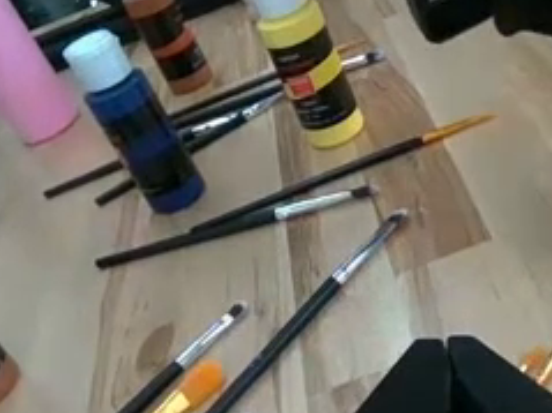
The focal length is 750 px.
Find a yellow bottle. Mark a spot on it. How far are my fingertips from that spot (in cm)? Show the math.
Where the fingertips would meet: pixel (457, 362), depth ≈ 10.9 cm
Yellow bottle: pixel (294, 28), depth ≈ 36.9 cm
Ahead = object depth - fingertip depth = 36.9 - 10.9 = 26.0 cm
Right of the fingertips ≈ -5.5 cm
Down from the fingertips ≈ -12.0 cm
Total distance = sqrt(ahead^2 + right^2 + down^2) = sqrt(26.0^2 + (-5.5)^2 + (-12.0)^2) = 29.2 cm
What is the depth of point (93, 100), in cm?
37.9
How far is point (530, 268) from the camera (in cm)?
29.6
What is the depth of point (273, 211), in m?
0.380
